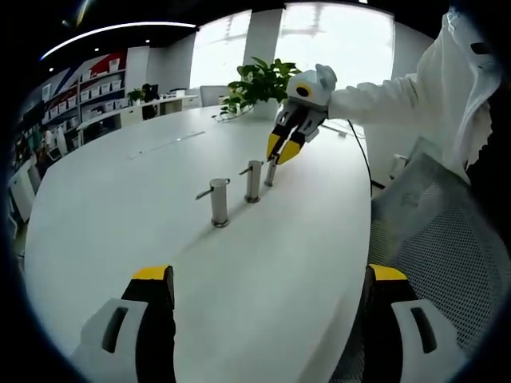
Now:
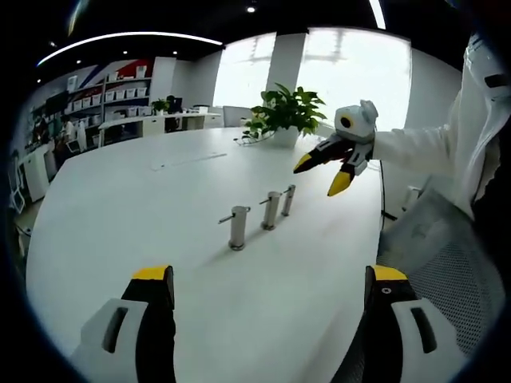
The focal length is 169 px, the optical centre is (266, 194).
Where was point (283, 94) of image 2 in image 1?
[260, 67]
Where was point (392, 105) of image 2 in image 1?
[374, 76]
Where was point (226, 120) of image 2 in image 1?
[204, 99]
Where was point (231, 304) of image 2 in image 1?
[221, 285]
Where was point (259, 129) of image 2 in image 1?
[238, 104]
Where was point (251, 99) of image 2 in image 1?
[227, 78]
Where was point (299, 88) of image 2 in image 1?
[277, 60]
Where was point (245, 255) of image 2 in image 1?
[230, 231]
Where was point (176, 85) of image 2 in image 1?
[150, 73]
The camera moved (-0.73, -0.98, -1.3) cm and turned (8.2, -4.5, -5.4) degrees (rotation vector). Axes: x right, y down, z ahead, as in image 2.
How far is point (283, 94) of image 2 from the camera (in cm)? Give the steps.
Match in image 1: (260, 67)
Lens distortion: too large to triangulate
Estimated depth ≈ 79.6 cm
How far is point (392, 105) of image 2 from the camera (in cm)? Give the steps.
Match in image 1: (374, 76)
Lens distortion: too large to triangulate
Estimated depth ≈ 158.5 cm
